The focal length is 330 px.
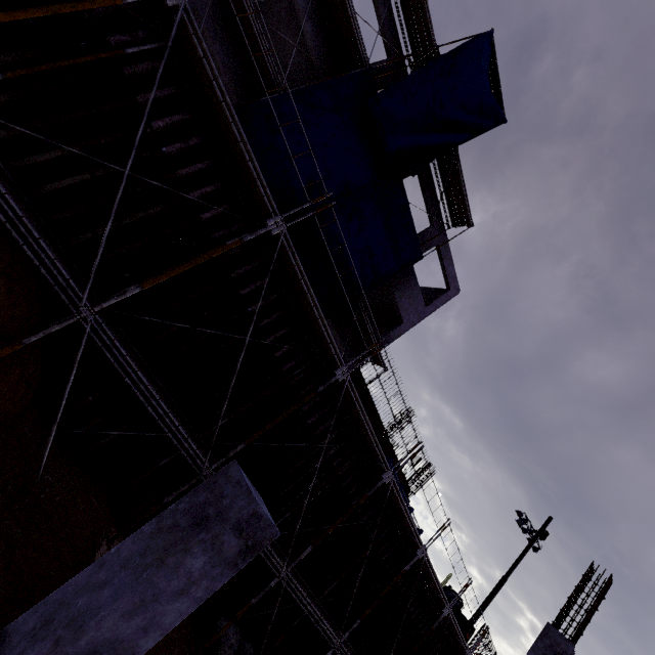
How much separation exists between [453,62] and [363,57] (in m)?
4.59

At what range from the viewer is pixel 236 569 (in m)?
2.98

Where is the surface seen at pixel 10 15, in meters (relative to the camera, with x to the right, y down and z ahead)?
(-4.42, -4.35, 4.57)

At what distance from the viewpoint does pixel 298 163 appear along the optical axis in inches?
470

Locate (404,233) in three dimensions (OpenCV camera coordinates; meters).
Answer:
(3.53, -4.28, 14.95)

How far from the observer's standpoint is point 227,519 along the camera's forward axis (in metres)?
2.85

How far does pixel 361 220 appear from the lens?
44.9 ft

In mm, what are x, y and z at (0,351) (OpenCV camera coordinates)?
(-5113, 376, 5121)

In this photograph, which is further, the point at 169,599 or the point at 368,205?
the point at 368,205

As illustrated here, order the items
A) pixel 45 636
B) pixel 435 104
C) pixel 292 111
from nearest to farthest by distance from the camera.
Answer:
1. pixel 45 636
2. pixel 292 111
3. pixel 435 104

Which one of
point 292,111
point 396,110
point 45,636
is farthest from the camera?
point 396,110

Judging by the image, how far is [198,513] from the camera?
117 inches

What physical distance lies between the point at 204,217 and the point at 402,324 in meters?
12.9

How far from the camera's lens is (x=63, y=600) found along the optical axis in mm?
2693

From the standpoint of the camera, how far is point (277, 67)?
16312 millimetres

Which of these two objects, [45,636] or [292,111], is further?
[292,111]

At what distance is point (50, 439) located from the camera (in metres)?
5.60

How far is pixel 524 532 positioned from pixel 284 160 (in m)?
28.4

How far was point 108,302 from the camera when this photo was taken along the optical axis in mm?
5715

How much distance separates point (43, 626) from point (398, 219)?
1505cm

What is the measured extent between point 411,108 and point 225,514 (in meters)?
15.8

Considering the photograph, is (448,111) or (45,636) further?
(448,111)

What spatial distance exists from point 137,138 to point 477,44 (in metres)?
16.8
